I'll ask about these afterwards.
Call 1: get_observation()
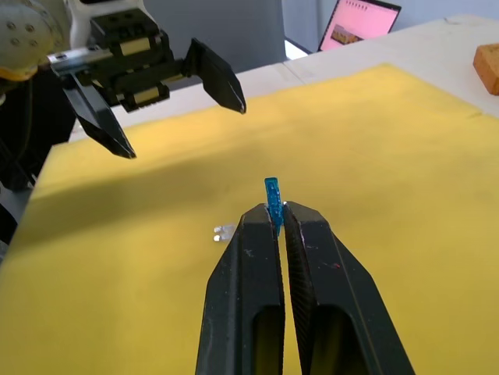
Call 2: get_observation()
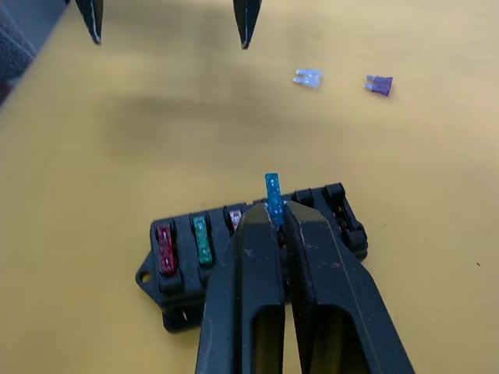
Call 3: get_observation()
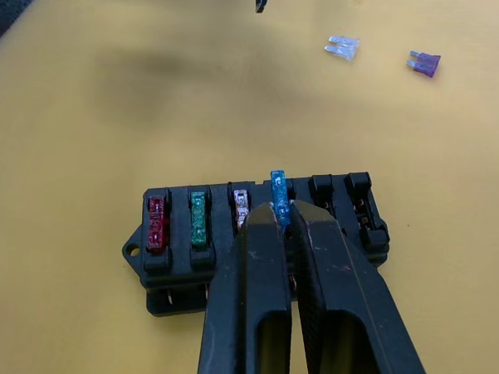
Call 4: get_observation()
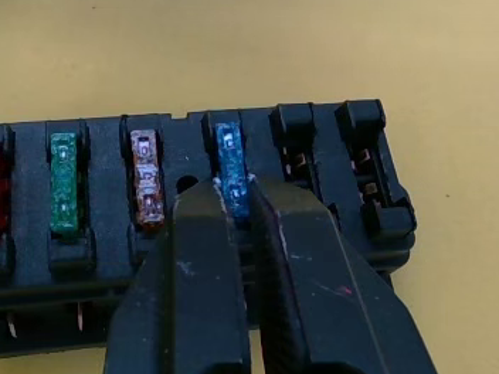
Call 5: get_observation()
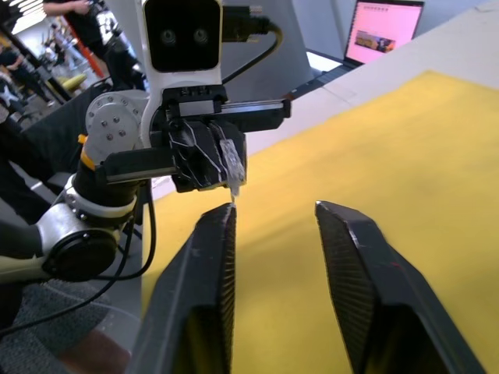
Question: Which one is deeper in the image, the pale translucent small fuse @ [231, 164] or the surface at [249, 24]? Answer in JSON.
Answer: {"value": "surface at [249, 24]"}

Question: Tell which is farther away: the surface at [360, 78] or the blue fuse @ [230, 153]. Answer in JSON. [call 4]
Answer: {"value": "surface at [360, 78]"}

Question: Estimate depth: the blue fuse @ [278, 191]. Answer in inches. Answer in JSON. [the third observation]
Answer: {"value_in": 4.3}

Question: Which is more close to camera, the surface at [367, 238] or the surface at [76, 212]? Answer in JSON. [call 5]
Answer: {"value": "surface at [367, 238]"}

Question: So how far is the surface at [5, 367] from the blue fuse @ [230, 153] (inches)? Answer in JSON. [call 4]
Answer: {"value_in": 2.5}

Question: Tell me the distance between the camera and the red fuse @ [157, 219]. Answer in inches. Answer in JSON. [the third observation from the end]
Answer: {"value_in": 4.7}

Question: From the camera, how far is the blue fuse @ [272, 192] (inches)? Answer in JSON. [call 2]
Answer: {"value_in": 4.2}

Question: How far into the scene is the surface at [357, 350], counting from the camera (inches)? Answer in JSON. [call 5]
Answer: {"value_in": 2.7}

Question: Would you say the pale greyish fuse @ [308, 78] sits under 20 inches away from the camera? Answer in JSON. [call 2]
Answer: {"value": true}

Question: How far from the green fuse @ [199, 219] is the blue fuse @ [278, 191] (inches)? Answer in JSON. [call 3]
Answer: {"value_in": 1.3}

